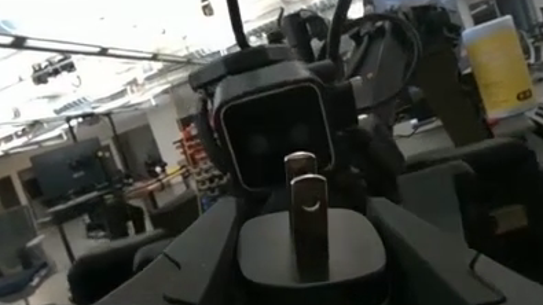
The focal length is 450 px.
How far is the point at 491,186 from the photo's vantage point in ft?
0.595

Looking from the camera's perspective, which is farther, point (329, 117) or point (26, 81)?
point (26, 81)

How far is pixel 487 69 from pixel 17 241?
386.7cm

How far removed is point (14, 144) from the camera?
4.857m

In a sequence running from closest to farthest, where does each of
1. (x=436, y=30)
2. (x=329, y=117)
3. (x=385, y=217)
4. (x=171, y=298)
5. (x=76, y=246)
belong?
(x=171, y=298)
(x=385, y=217)
(x=329, y=117)
(x=436, y=30)
(x=76, y=246)

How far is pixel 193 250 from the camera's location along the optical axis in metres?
0.076

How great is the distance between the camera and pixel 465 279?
67mm

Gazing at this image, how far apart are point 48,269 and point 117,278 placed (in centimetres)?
406.1

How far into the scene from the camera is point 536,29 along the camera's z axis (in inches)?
189.74

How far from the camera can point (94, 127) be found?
16.509ft

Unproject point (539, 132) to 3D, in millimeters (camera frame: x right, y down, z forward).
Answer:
(598, -45, 991)

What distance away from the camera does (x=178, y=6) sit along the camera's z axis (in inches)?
180.28

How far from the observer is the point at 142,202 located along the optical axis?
4.441 metres

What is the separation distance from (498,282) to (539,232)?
13.5 centimetres

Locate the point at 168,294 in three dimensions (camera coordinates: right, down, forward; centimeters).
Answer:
(-1.4, 2.0, 6.2)

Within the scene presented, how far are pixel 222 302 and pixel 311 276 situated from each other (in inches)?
0.63

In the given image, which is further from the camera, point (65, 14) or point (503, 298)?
point (65, 14)

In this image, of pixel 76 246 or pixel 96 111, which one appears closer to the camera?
pixel 76 246

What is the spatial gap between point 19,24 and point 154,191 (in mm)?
1997

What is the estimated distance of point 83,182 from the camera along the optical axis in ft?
12.969

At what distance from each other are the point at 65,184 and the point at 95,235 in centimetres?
52.2

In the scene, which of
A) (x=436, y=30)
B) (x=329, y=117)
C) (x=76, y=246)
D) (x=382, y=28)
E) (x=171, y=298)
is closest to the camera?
(x=171, y=298)

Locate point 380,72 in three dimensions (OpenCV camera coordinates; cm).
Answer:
(8.8, -6.6, 36.1)
